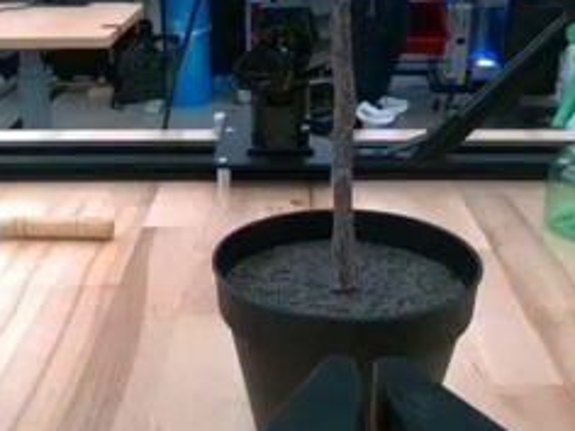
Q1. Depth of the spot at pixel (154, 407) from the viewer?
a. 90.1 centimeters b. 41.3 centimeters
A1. b. 41.3 centimeters

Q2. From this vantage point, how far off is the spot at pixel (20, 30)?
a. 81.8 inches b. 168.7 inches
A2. a. 81.8 inches

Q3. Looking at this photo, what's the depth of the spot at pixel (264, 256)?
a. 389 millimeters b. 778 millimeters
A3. a. 389 millimeters

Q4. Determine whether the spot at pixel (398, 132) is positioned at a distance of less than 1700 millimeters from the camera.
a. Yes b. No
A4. a. Yes

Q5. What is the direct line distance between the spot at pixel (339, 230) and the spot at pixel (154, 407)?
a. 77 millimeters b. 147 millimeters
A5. b. 147 millimeters

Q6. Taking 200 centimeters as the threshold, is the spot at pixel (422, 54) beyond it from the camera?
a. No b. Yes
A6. b. Yes

